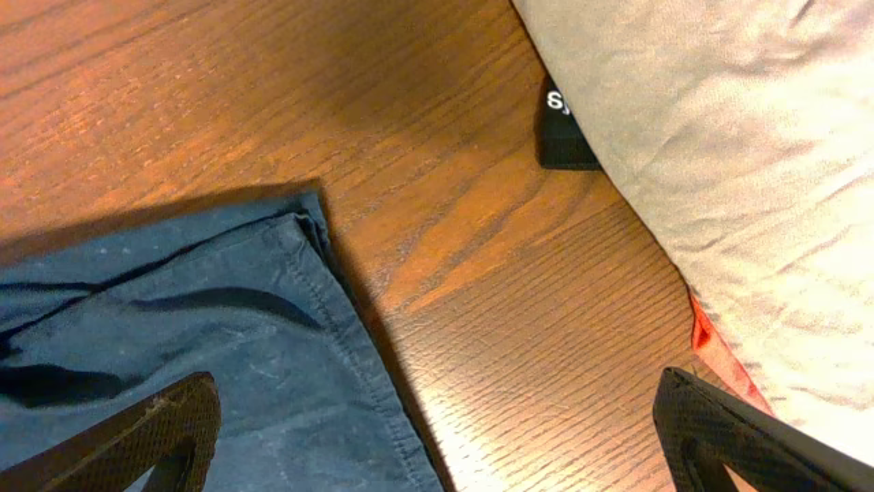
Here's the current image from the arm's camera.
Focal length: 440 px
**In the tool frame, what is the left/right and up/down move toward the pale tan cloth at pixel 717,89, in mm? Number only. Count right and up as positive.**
(135, 51)

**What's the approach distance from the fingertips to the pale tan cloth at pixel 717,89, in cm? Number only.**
15.0

